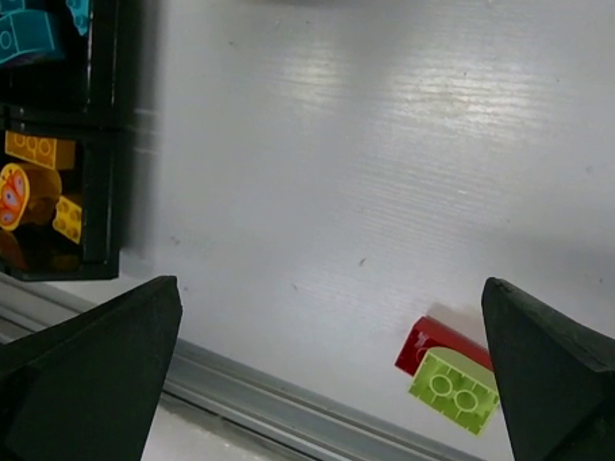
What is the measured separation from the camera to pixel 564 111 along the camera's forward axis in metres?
0.279

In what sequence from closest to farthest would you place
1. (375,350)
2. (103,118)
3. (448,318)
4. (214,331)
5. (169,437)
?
(448,318), (375,350), (103,118), (214,331), (169,437)

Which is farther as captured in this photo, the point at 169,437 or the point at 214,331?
the point at 169,437

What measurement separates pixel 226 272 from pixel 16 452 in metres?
0.335

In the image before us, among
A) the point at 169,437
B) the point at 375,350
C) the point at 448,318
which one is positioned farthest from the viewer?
the point at 169,437

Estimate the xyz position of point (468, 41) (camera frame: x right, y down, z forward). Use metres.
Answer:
(0.093, -0.109, 0.298)

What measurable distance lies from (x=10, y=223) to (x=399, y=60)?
367mm

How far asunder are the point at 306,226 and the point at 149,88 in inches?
6.72

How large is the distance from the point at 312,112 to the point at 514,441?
274mm

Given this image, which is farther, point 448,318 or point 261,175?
point 261,175

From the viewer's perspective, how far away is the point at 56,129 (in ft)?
1.272

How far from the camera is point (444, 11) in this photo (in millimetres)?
302

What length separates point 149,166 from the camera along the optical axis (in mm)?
437

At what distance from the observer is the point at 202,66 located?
39.5 cm

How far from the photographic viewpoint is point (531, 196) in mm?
295

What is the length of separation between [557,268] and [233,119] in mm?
241

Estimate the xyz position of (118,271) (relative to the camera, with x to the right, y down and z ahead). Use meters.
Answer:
(-0.153, 0.033, 0.444)

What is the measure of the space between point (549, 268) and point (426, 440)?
149 mm

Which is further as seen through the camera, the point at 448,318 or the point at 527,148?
the point at 448,318

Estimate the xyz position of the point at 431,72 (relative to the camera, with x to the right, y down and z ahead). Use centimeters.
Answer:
(7.5, -9.5, 31.1)

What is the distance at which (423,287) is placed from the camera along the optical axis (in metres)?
0.337

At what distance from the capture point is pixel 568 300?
295 millimetres

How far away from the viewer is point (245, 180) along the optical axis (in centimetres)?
39.2
